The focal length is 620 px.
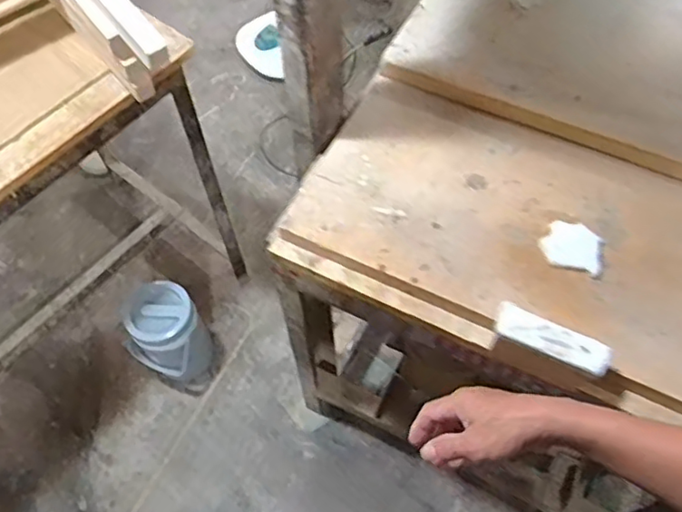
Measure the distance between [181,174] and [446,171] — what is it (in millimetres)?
1389

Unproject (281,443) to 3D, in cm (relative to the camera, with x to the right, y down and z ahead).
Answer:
(-14.4, 45.5, 149.6)

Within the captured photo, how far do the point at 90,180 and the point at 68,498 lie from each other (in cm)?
96.2

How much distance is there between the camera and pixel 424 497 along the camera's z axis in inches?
56.50

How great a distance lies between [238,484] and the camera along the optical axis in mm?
1475

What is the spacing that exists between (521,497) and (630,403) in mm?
689

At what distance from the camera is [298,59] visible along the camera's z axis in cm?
77.1

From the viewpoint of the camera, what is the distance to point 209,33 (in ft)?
7.455

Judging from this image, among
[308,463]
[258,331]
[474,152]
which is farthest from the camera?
[258,331]

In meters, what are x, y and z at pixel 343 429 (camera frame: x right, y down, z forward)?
(0.006, 0.430, 1.524)

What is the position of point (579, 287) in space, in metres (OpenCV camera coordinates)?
(0.292, 0.038, 0.753)

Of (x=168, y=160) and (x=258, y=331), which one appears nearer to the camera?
(x=258, y=331)

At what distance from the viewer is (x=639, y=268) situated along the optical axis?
2.502 ft

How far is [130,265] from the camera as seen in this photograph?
1776 millimetres

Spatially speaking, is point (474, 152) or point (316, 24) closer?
point (316, 24)

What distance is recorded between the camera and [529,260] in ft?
2.548

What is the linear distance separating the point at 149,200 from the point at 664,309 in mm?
1504

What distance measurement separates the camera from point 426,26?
952mm

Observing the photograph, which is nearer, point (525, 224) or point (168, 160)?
point (525, 224)

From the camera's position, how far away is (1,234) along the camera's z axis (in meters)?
1.854

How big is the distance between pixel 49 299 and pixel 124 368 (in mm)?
364

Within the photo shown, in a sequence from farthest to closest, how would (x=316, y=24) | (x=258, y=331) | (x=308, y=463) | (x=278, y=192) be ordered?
1. (x=278, y=192)
2. (x=258, y=331)
3. (x=308, y=463)
4. (x=316, y=24)

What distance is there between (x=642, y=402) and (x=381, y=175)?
431mm
